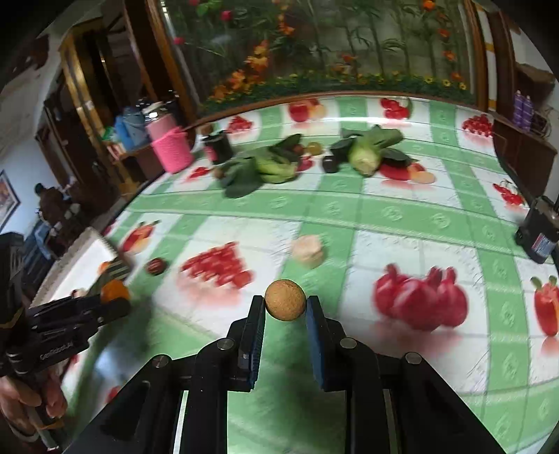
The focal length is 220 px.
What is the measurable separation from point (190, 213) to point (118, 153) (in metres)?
1.954

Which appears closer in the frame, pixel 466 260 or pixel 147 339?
pixel 466 260

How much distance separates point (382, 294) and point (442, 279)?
0.199ft

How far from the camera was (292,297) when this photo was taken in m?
0.112

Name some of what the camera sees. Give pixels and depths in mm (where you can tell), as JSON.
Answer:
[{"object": "black box", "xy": [540, 234]}, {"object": "small tan round fruit", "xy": [285, 299], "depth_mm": 112}]

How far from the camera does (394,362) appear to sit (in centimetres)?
6.4

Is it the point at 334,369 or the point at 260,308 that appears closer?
the point at 334,369

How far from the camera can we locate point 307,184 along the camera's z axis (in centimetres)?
28.6

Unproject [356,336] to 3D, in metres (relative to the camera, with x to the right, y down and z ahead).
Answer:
(0.054, 0.064, 0.141)

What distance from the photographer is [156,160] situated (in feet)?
4.353

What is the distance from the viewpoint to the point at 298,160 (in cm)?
33.2

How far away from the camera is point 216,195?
32.7 cm

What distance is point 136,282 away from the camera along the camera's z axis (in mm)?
234

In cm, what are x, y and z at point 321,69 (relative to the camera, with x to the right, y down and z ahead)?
(21.8, -96.8, 85.2)

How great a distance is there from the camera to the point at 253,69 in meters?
0.894

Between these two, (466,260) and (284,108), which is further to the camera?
(284,108)

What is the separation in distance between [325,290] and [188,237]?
0.631 ft

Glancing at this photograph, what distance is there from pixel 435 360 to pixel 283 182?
28.2 centimetres
